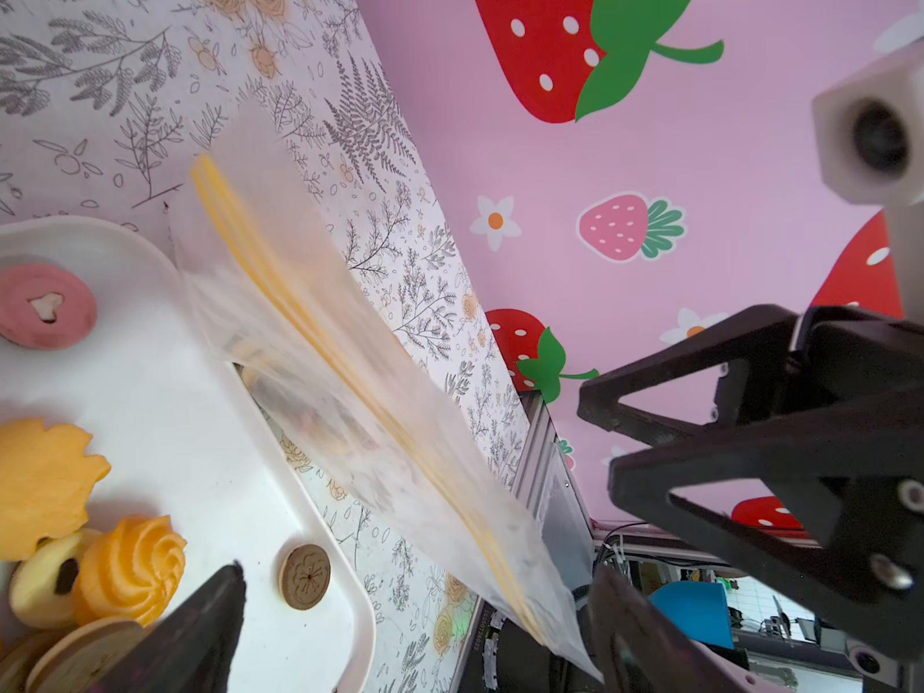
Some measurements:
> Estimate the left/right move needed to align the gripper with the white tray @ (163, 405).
Left by 11.6 cm.
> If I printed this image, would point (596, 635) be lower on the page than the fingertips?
Yes.
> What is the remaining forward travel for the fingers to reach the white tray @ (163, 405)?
~8.5 cm.
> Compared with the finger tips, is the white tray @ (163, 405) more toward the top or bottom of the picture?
Top.
